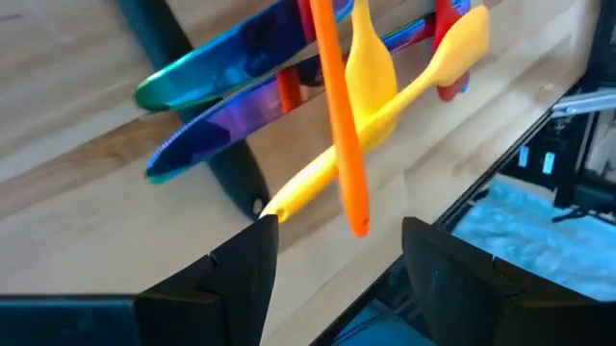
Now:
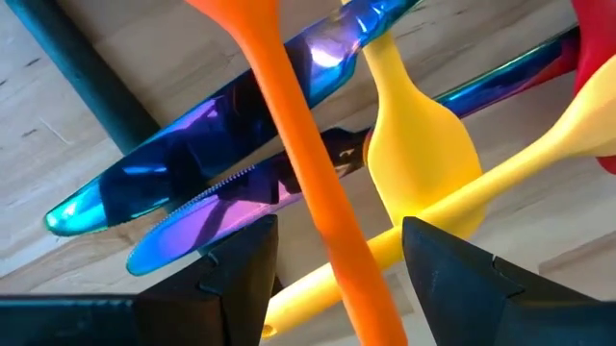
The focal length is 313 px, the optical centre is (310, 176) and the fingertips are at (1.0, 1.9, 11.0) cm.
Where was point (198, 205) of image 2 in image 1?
[216, 114]
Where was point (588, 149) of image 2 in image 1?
[441, 79]
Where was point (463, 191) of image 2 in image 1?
[392, 102]
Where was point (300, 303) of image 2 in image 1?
[304, 190]
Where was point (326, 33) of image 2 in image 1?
out of view
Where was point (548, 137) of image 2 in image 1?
[427, 71]
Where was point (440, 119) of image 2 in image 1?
[382, 51]
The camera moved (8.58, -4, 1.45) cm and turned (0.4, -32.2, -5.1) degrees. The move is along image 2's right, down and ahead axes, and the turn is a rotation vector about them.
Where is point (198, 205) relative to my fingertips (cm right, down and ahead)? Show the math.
Match in image 1: (216, 114)
Lens distortion: small
Without the rotation = (216, 114) rotated by (-0.4, 32.2, 5.1) degrees = (402, 116)
Parallax in x = 402 − 198 = 204 px
Pixels from centre = 402 − 310 = 92 px
Depth = (focal length × move right − pixels from centre × move ahead) / parallax = (313 × 8.58 − 92 × 1.45) / 204 = (2685.54 − 133.4) / 204 = 2552.14 / 204 = 12.5 cm
Right of the camera = (x − centre x) × depth / focal length = (198 − 310) × 12.5 / 313 = -4.5 cm
Down from the camera = (y − centre y) × depth / focal length = (205 − 176) × 12.5 / 313 = 1.2 cm
Offset = (right, down, depth) − fingertips = (-4.5, 1.2, 12.5) − (1.0, 1.9, 11.0) = (-5.5, -0.7, 1.5) cm
Between the fingers? no
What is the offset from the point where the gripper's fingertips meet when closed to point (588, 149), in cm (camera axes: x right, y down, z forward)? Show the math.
Match in image 1: (441, 79)
Lens distortion: small
Without the rotation = (441, 79) rotated by (-0.4, 32.2, 5.1) degrees = (772, 53)
Parallax in x = 772 − 588 = 184 px
Pixels from centre = 772 − 310 = 462 px
Depth = (focal length × move right − pixels from centre × move ahead) / parallax = (313 × 8.58 − 462 × 1.45) / 184 = (2685.54 − 669.9) / 184 = 2015.64 / 184 = 11.0 cm
Right of the camera = (x − centre x) × depth / focal length = (588 − 310) × 11.0 / 313 = 9.8 cm
Down from the camera = (y − centre y) × depth / focal length = (149 − 176) × 11.0 / 313 = -0.9 cm
Offset = (right, down, depth) − fingertips = (9.8, -0.9, 11.0) − (1.0, 1.9, 11.0) = (8.8, -2.8, 0.0) cm
Between the fingers? no
